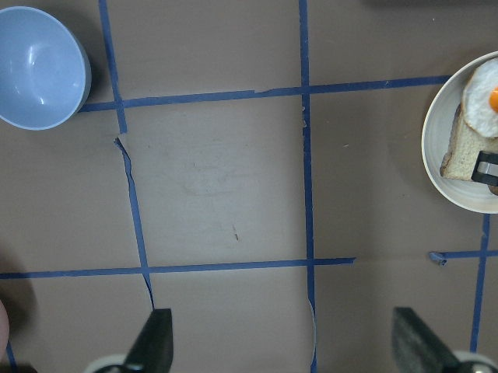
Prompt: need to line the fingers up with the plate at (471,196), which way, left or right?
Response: Right.

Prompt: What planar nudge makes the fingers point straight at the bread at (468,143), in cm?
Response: 25.2 centimeters right, then 8.0 centimeters up.

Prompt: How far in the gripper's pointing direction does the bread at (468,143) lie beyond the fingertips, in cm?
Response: Roughly 29.6 centimeters.

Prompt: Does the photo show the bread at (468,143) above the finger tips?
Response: Yes.

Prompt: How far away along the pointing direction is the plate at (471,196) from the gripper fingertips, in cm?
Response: Roughly 31.0 centimeters.

